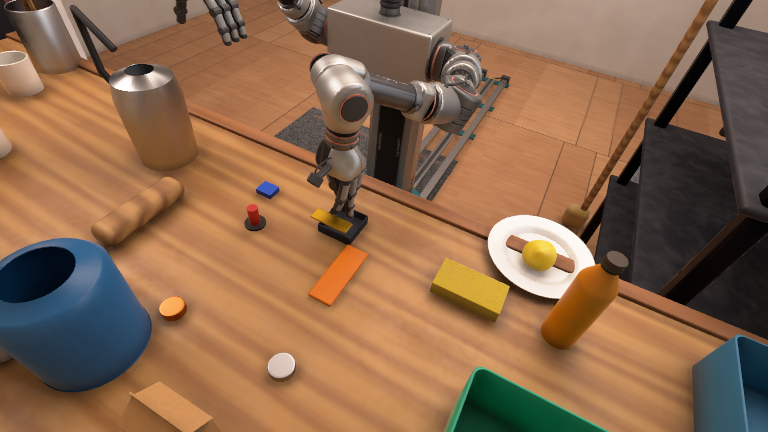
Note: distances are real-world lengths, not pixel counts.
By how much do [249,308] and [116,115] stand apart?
737 mm

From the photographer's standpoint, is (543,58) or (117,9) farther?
(543,58)

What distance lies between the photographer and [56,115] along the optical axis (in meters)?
1.048

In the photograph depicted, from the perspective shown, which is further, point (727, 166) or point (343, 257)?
point (727, 166)

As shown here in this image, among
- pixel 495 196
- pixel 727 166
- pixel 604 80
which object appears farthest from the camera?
pixel 604 80

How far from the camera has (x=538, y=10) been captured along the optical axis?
3.581m

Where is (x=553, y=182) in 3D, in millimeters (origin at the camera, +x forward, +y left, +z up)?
(2476, -1044, 206)

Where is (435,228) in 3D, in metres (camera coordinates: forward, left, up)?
(0.878, -0.112, -0.027)

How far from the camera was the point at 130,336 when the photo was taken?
1.971 ft

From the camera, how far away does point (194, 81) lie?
295.7 cm

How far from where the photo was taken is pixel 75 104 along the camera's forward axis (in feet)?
3.573

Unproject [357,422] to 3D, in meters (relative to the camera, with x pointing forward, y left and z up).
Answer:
(0.591, 0.039, -0.303)

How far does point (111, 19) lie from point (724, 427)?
4078 mm

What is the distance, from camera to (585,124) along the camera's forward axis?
117.82 inches

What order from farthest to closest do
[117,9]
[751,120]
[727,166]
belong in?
[117,9], [727,166], [751,120]

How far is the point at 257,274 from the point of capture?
75.6 centimetres

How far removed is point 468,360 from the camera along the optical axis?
2.205 feet

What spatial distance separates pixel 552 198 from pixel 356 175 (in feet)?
6.408

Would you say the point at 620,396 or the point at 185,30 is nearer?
the point at 620,396

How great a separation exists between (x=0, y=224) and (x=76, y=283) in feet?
1.507

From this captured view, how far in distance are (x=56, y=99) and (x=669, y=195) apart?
1834mm

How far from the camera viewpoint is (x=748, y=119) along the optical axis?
2.896 ft

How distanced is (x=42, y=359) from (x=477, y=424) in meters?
0.596
